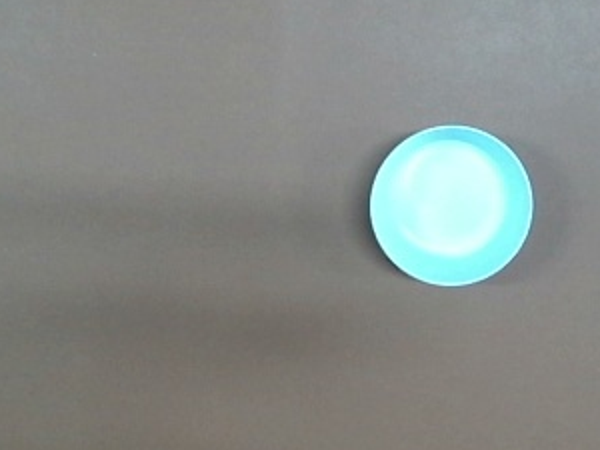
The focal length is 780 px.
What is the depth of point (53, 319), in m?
0.645
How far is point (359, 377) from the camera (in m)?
0.644
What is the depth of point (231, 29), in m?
0.596
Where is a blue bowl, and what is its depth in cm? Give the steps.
Location: (453, 187)
Opposite edges: (371, 206), (533, 206)
Apparent size = 533 - 371 = 162 px
Actual size ≈ 12.2 cm
Depth = focal length × actual size / apparent size = 780 × 12.2 / 162 = 58.7 cm
